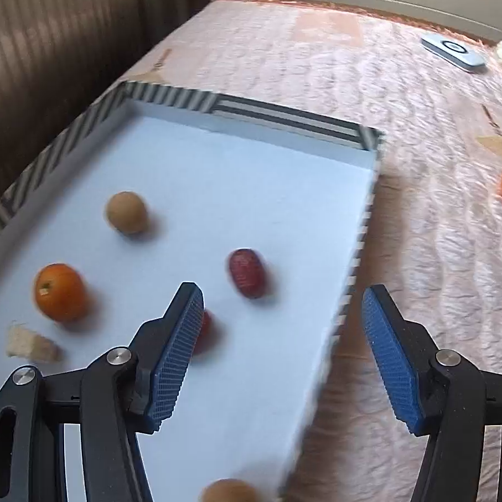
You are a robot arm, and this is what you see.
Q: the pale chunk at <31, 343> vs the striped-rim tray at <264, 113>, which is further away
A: striped-rim tray
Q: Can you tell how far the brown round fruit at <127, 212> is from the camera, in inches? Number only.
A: 7.5
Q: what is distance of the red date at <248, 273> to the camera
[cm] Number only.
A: 17.3
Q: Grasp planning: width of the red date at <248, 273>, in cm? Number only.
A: 1.9
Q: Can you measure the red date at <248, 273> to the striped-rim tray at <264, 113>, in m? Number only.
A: 0.127
